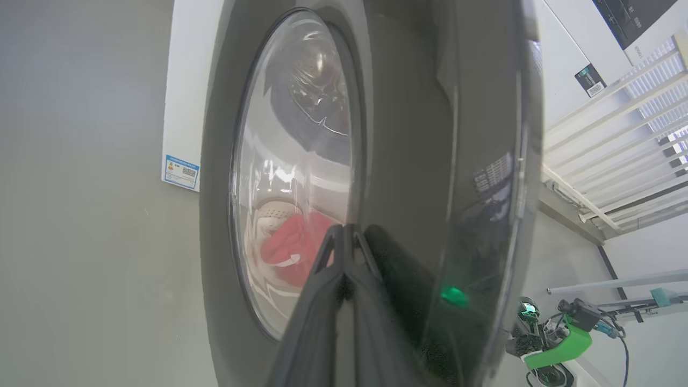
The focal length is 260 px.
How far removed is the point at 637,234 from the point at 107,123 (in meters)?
3.15

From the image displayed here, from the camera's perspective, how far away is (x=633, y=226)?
192.2 cm

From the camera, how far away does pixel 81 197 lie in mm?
581

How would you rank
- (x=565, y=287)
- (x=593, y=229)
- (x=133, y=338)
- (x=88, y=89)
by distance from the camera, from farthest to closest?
(x=593, y=229) → (x=565, y=287) → (x=88, y=89) → (x=133, y=338)

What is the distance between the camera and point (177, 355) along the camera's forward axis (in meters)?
0.54

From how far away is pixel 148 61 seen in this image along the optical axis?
818 millimetres

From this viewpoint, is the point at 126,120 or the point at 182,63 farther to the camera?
the point at 126,120

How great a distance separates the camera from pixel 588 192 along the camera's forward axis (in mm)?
1878

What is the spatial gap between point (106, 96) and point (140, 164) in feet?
0.77

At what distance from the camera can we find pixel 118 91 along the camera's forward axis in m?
0.73

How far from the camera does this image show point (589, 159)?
1690 millimetres

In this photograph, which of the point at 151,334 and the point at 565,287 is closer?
the point at 151,334

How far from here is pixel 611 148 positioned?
159.5 centimetres

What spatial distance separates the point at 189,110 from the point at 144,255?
1.196ft

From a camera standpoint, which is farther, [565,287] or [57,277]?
[565,287]

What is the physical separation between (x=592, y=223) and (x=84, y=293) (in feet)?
9.77

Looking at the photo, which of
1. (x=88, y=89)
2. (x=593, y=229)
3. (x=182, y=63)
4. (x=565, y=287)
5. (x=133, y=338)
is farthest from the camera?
(x=593, y=229)

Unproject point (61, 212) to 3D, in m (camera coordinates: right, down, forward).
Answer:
(-0.631, 0.011, 0.549)

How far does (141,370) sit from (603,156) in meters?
2.47

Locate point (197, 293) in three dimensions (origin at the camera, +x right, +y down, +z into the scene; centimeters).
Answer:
(-35.4, 20.6, 61.6)

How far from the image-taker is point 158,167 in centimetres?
70.4

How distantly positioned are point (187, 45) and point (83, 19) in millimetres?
779

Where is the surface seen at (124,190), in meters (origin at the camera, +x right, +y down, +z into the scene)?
(-0.555, -0.044, 0.638)
